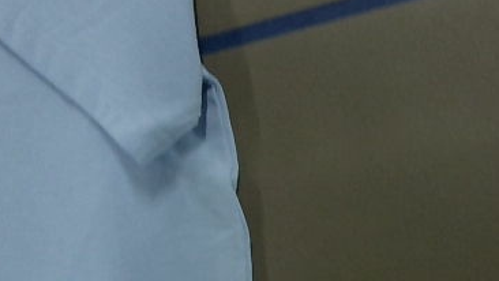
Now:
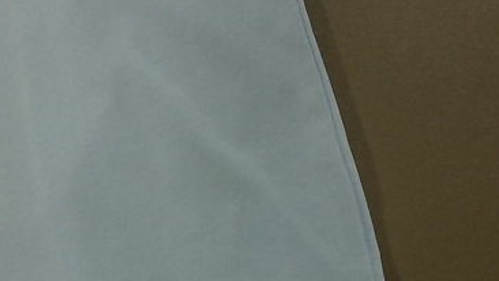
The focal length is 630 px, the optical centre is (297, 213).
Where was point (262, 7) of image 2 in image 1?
out of view
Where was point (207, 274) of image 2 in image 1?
out of view
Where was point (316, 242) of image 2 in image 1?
out of view
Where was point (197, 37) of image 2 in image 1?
out of view
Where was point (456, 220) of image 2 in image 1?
out of view
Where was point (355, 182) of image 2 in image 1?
out of view
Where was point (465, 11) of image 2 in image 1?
out of view
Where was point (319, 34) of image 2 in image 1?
out of view
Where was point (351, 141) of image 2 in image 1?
out of view
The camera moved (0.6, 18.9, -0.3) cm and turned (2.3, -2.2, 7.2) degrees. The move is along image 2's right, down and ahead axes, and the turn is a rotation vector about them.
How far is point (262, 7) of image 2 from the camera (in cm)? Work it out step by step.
Match in image 1: out of view, so can't triangulate
Estimated depth ≈ 28.5 cm
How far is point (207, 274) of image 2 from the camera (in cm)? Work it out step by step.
Match in image 1: out of view, so can't triangulate
Estimated depth ≈ 27.0 cm
